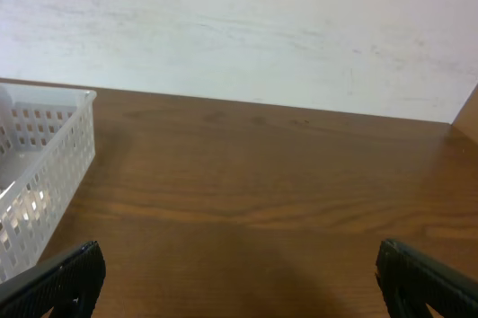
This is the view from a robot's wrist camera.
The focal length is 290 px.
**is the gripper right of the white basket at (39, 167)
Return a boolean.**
true

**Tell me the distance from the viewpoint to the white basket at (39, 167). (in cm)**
24.3

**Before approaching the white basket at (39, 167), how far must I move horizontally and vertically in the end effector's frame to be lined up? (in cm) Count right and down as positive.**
[-16.4, 3.8]

